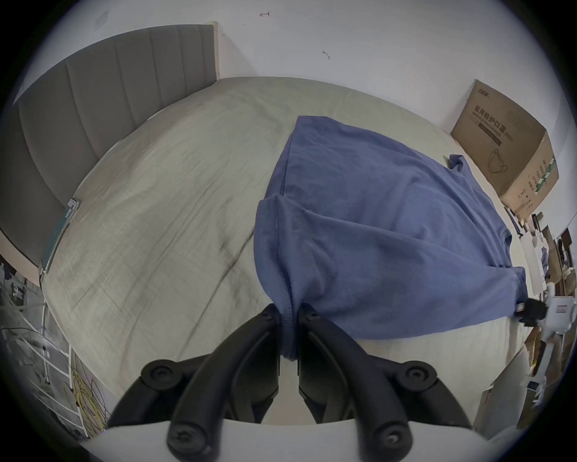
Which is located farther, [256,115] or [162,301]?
[256,115]

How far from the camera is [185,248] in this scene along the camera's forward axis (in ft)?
0.499

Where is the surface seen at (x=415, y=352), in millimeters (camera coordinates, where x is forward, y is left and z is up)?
(115, -128, -123)

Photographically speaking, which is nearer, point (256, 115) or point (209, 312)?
point (209, 312)

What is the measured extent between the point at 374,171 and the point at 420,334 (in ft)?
0.743

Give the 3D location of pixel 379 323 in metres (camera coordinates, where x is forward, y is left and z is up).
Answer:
(0.126, -0.080, -0.082)

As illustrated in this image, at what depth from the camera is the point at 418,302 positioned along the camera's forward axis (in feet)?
0.433

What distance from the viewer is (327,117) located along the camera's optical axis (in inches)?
11.74

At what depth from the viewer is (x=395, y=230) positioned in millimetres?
180

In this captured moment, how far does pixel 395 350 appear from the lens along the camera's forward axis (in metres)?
0.118

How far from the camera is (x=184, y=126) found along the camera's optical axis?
29.7cm

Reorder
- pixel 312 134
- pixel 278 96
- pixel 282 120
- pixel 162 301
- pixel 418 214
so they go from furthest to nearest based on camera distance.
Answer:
pixel 278 96, pixel 282 120, pixel 312 134, pixel 418 214, pixel 162 301

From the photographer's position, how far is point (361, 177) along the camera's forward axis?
22.4 centimetres

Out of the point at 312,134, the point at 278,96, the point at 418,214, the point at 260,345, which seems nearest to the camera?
the point at 260,345

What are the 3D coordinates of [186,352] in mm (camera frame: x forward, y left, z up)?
(102, 83, -98)

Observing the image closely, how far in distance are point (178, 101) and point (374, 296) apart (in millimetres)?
783

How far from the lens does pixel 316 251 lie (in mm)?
158

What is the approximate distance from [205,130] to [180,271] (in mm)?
286

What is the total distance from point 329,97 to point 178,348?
0.705 meters

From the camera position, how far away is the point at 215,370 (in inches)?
1.77

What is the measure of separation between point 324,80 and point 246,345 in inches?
41.78

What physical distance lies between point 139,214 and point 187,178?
0.081m

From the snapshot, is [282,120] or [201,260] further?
[282,120]
